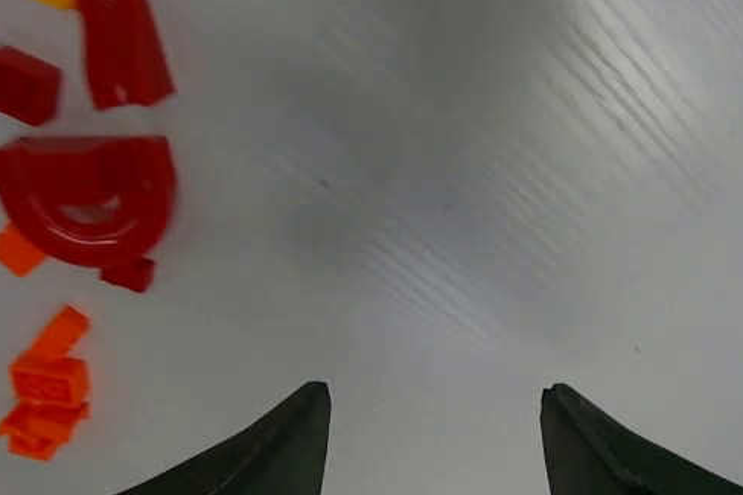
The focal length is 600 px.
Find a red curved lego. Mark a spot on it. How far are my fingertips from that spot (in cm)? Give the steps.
Where the fingertips would meet: pixel (433, 396), depth ≈ 14.9 cm
Red curved lego: pixel (86, 203), depth ≈ 18.2 cm
Forward = object depth - fingertip depth = 18.2 - 14.9 = 3.3 cm
Right of the fingertips ≈ -10.7 cm
Down from the fingertips ≈ -5.4 cm
Total distance = √(forward² + right² + down²) = √(3.3² + (-10.7)² + (-5.4)²) = 12.4 cm
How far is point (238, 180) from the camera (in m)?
0.194
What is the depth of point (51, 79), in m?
0.174
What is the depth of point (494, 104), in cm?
18.0
